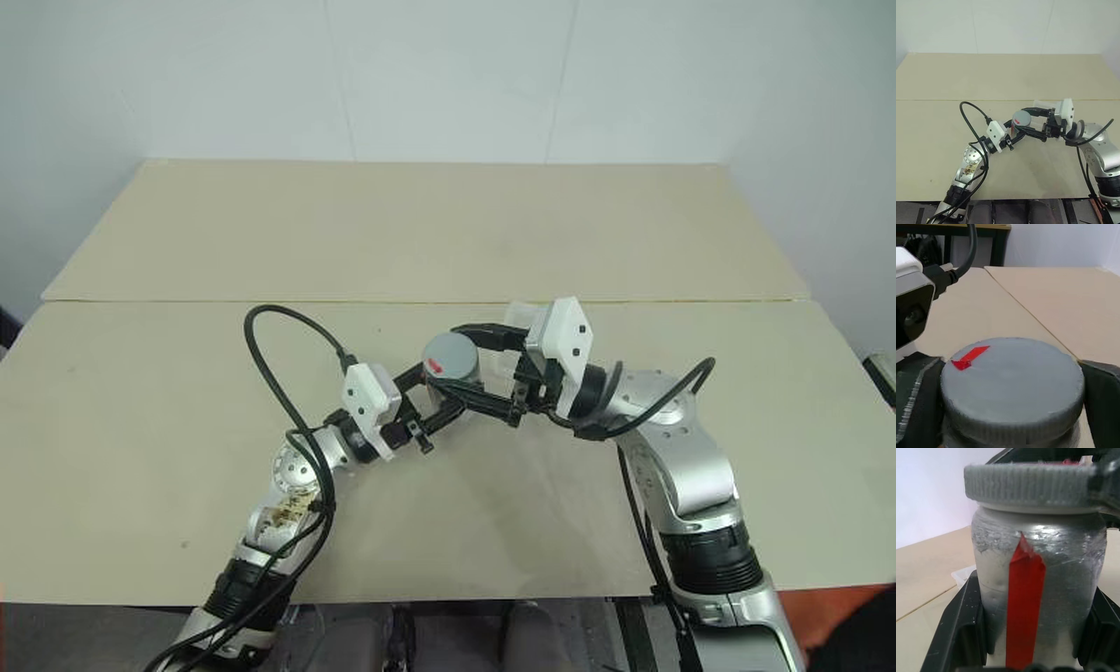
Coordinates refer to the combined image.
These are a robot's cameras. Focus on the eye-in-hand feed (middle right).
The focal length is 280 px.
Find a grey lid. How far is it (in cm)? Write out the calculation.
Position in the image: (1011, 378)
Opposite edges: (942, 391), (1082, 391)
Size in the image = 1082 - 942 = 140 px
Real size: about 4.2 cm
Distance = focal length * real size / size in the image = 280 * 4.2 / 140 = 8.4 cm
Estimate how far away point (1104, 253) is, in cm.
77.6
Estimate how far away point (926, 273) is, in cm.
14.9
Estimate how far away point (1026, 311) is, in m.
0.506
